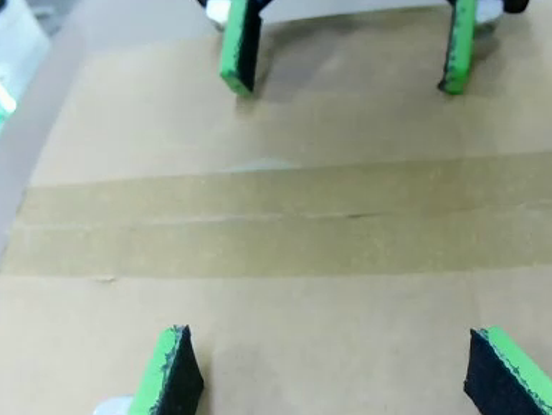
> what is the distance from camera to the point at [534, 52] minus the distance to the point at [354, 306]
Roughly is fine.
Approximately 5 centimetres.
> If you measured straight from the point at [320, 211] to the point at [526, 263] with a ruler, what would you get? Roughly is fine.
Approximately 7 centimetres.
> Depth of the point at [320, 211] minus depth of the point at [526, 263]? Roughly is fine.
Approximately 3 centimetres.
> The point at [362, 33] vs the point at [376, 315], which is nearer the lens?
The point at [376, 315].
